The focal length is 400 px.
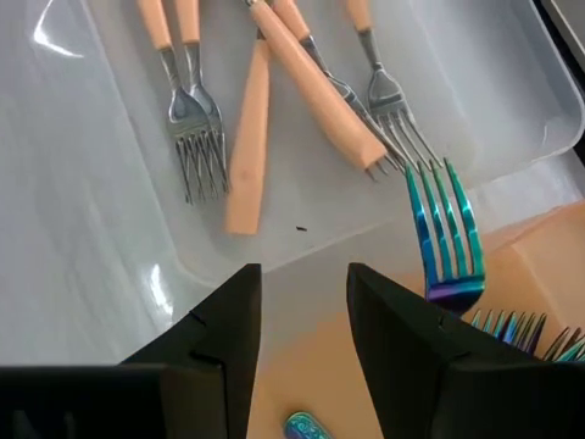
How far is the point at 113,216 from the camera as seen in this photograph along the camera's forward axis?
0.723ft

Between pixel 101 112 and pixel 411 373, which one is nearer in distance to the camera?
pixel 411 373

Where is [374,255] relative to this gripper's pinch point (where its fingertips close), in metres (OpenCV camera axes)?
(0.040, 0.002, 0.119)

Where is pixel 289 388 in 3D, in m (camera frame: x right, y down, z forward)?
(-0.002, 0.091, 0.216)

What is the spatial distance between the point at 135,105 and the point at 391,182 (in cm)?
15.5

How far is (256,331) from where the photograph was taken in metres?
0.09

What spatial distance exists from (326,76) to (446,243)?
0.12 m

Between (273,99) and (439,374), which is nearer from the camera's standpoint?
(439,374)

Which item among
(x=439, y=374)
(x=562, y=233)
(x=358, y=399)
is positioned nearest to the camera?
(x=439, y=374)

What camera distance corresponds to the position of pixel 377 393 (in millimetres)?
89

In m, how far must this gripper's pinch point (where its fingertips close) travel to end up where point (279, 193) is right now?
0.12

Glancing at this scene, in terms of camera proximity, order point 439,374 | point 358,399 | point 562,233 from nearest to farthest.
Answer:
point 439,374, point 562,233, point 358,399

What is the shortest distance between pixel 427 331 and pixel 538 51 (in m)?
0.17

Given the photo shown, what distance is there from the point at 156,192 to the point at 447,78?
0.601 ft

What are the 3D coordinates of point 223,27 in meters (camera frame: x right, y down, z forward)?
(-0.041, -0.113, 0.233)

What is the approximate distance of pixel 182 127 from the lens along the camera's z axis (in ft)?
0.73

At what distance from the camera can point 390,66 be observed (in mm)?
238

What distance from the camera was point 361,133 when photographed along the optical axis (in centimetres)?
21.5

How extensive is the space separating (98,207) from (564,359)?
0.27 m

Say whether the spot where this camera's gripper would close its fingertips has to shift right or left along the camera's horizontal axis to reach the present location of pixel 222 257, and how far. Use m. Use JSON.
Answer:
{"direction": "left", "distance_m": 0.045}

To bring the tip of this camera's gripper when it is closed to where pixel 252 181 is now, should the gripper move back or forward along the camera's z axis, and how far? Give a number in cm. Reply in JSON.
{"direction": "forward", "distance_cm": 10.5}

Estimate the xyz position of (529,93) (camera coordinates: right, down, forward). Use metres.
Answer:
(0.115, -0.061, 0.197)

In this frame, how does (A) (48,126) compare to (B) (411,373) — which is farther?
(A) (48,126)

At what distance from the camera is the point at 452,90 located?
23.9 centimetres

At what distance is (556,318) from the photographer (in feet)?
0.72

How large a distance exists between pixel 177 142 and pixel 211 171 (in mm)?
26

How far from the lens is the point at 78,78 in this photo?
0.23 meters
